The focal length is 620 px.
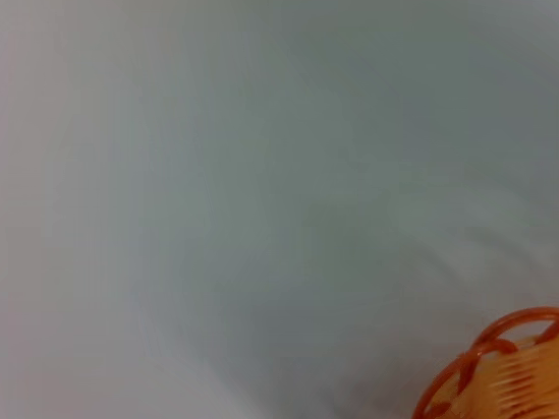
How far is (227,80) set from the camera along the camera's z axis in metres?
0.252

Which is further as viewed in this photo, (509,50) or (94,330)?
(509,50)

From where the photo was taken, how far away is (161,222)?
23.4cm

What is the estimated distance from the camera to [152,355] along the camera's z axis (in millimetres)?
219

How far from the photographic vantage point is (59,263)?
22.9cm

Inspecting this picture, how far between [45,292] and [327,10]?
0.159 meters

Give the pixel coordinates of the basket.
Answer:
(513, 395)

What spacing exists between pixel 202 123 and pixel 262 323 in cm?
8.3

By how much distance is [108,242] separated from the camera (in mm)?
232

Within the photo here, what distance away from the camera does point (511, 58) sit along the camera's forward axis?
254 mm

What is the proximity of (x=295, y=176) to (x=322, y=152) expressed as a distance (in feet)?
0.048

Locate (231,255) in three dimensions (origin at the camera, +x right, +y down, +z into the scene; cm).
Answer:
(-1.8, 1.7, 23.0)

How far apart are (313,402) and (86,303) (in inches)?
3.49

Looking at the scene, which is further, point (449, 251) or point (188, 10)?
point (188, 10)

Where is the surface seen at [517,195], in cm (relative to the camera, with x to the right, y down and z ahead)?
(8.9, -0.5, 23.6)

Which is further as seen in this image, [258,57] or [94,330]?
[258,57]

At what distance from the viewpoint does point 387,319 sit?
0.729 ft

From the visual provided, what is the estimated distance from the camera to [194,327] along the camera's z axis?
0.221 metres
